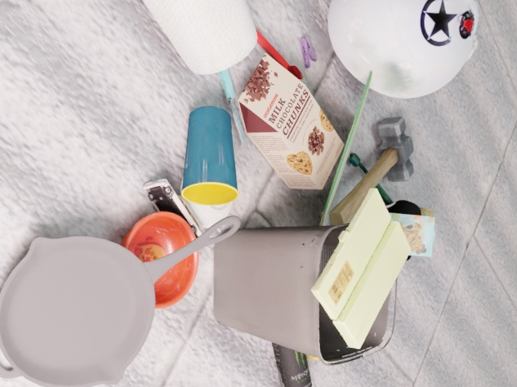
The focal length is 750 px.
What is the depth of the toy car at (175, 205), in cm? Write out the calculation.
Edge pixels: (156, 179), (196, 236)
Physical span ≈ 9.6 cm
Span in the image = √((196 - 156)² + (236 - 179)²) = 70 px
Distance from the camera = focal length × physical span / span in the image = 750 × 9.6 / 70 = 102.9 cm
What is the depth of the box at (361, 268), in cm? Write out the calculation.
Edge pixels: (374, 188), (354, 348)
Physical span ≈ 22.3 cm
Span in the image = √((374 - 354)² + (348 - 188)²) = 161 px
Distance from the camera = focal length × physical span / span in the image = 750 × 22.3 / 161 = 103.9 cm
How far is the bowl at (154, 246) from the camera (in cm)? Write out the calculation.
Edge pixels: (143, 217), (185, 294)
Physical span ≈ 11.9 cm
Span in the image = √((185 - 143)² + (294 - 217)²) = 88 px
Distance from the camera = focal length × physical span / span in the image = 750 × 11.9 / 88 = 101.4 cm
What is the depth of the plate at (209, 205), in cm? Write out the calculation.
Edge pixels: (181, 195), (238, 195)
Physical span ≈ 8.3 cm
Span in the image = 238 - 181 = 57 px
Distance from the camera = focal length × physical span / span in the image = 750 × 8.3 / 57 = 109.2 cm
